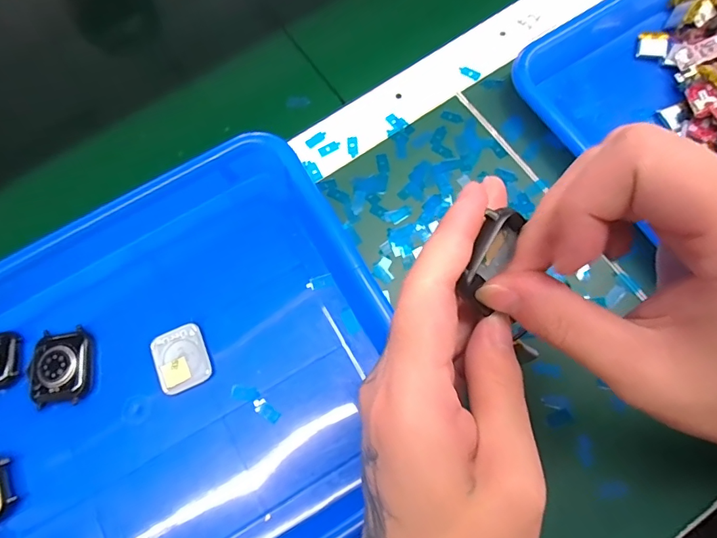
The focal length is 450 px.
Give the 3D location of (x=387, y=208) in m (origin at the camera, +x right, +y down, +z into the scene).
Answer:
(0.020, -0.042, 0.312)

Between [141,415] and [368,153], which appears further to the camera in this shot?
[368,153]

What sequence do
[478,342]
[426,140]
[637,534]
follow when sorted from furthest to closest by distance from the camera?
[426,140] > [637,534] > [478,342]

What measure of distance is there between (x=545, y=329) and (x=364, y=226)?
0.574 feet

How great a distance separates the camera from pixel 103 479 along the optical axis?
0.271 m

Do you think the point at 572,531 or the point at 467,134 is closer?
the point at 572,531

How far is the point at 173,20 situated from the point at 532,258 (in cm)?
239.6

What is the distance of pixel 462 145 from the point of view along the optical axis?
1.060 feet

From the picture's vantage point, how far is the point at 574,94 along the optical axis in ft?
1.058

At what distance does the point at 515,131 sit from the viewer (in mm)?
328

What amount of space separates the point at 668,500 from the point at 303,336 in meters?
0.230

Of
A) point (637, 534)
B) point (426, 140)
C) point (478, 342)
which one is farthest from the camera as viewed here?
point (426, 140)

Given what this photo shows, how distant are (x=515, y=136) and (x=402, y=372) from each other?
24.9 cm

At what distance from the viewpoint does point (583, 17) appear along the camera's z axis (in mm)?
317

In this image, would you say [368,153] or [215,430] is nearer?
[215,430]

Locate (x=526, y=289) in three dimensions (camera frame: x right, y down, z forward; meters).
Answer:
(0.058, 0.007, 0.155)

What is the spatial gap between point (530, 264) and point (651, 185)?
0.047 m

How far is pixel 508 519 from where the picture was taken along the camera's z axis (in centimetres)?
13.9

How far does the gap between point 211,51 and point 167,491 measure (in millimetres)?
2342

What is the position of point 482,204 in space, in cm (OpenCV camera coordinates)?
(4.4, -2.3, 15.8)

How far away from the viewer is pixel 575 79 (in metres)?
0.325

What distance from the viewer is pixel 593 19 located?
32.5 centimetres

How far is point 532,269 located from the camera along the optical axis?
157 millimetres
